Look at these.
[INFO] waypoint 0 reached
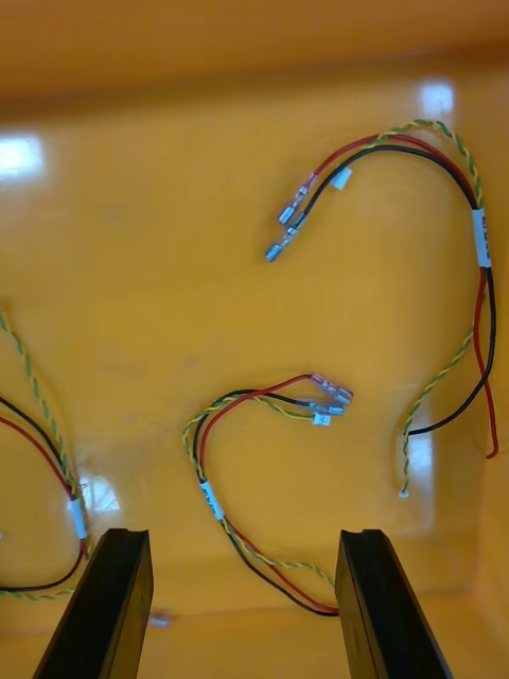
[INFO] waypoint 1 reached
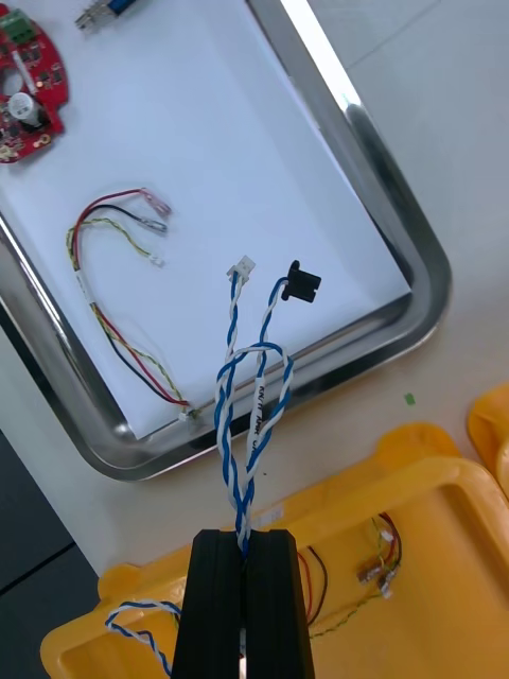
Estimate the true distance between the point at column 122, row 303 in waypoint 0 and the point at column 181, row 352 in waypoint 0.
33 mm
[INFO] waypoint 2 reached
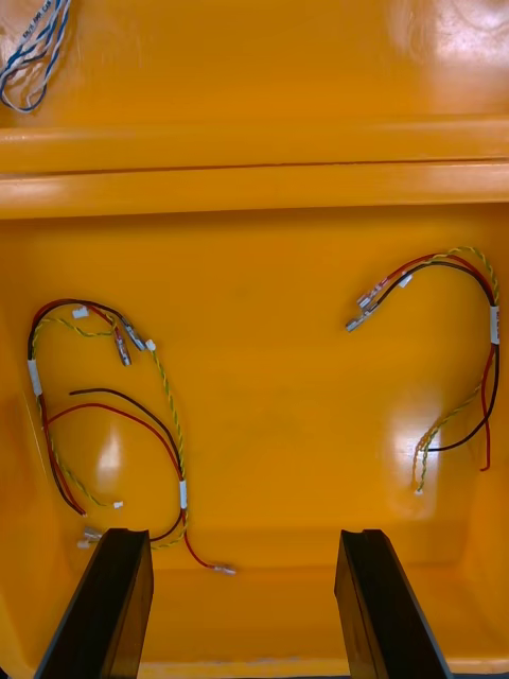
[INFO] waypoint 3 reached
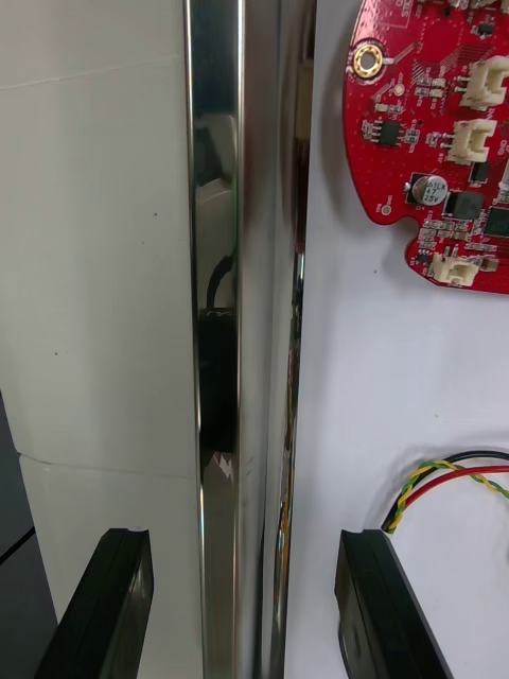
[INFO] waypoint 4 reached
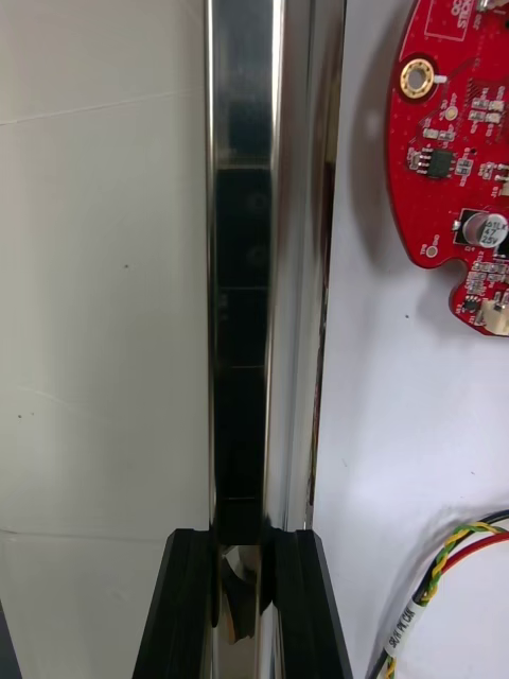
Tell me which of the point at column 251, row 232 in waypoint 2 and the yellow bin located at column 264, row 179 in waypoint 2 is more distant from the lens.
the point at column 251, row 232 in waypoint 2
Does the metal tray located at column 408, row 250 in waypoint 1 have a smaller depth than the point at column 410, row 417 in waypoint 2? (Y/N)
Y
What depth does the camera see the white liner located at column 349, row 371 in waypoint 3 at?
125 mm
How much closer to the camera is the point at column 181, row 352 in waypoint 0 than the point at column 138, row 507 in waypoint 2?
111 mm
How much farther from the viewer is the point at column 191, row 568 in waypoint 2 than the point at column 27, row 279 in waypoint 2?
86 mm
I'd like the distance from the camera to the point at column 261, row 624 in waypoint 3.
151 mm
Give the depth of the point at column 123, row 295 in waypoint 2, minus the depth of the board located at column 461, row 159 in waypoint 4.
156 mm
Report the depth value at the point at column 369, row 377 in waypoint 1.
271 mm
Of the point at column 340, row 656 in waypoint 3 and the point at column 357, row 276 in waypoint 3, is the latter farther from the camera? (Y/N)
N
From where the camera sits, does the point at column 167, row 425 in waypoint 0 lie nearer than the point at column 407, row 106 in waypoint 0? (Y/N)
N
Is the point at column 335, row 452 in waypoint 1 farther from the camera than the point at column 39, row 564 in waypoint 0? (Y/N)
Y
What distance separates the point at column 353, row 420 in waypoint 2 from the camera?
271 mm
